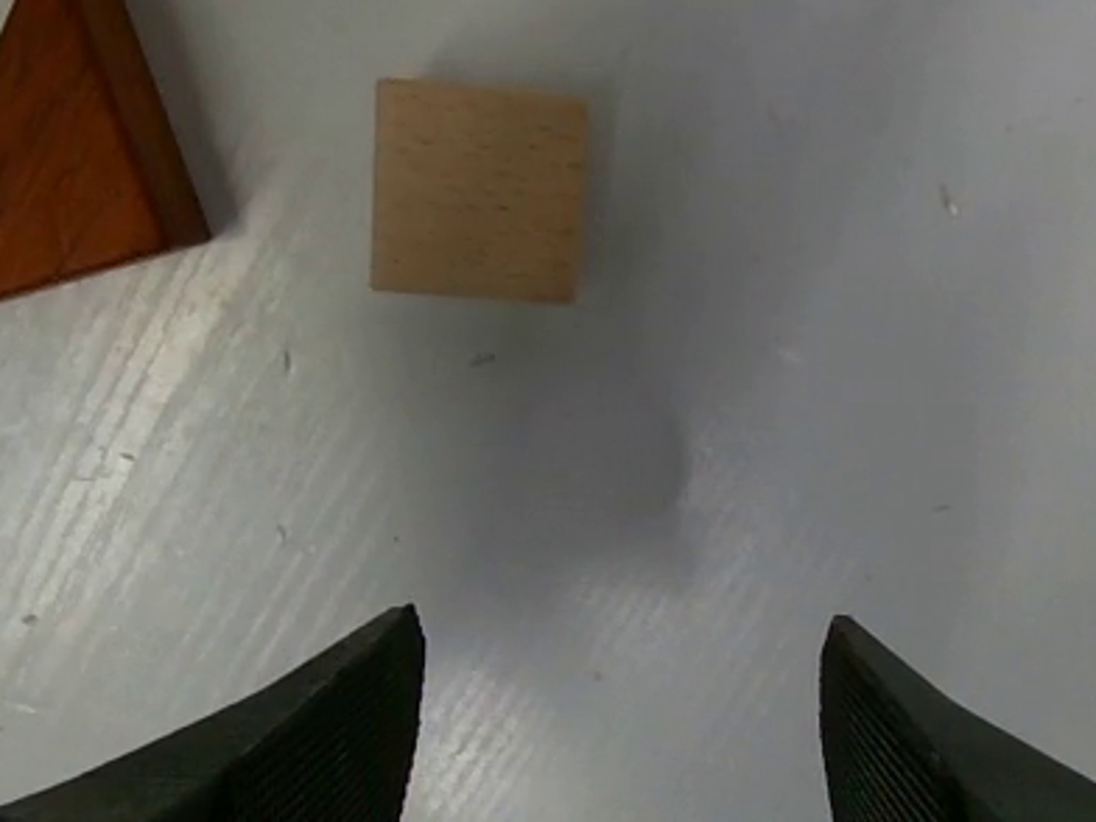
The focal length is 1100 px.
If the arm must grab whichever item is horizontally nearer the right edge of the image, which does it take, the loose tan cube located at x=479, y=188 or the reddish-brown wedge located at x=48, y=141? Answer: The loose tan cube
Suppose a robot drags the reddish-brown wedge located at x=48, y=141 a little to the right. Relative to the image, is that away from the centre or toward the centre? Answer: Toward the centre
